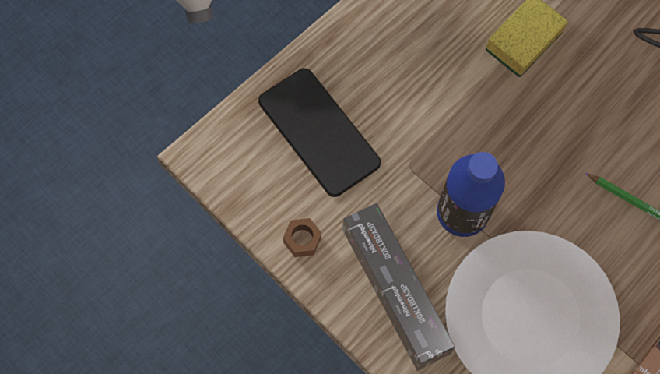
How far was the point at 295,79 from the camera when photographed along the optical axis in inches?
54.63

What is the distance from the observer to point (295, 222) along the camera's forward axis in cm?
131.2

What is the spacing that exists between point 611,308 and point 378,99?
0.366 m

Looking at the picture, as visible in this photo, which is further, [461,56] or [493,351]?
[461,56]

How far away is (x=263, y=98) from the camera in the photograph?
1.377m

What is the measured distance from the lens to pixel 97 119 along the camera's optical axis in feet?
7.446

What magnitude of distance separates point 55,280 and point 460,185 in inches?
45.17

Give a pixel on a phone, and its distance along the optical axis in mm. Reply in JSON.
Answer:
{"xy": [319, 132], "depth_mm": 1365}

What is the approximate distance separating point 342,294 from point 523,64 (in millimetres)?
352

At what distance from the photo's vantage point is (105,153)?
7.367 ft

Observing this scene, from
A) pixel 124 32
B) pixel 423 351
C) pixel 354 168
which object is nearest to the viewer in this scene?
pixel 423 351

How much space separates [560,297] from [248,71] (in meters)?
1.153

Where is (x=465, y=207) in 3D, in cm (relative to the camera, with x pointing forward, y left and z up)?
(124.2, -14.6, -2.2)

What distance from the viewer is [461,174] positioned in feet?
4.021

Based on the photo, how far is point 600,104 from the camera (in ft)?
4.580

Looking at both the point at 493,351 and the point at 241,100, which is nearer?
the point at 493,351

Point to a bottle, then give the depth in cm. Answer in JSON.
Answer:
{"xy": [470, 194], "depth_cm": 122.5}

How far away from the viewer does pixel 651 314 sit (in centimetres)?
130.8

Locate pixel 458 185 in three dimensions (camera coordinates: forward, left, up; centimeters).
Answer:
(123.1, -13.7, 0.2)
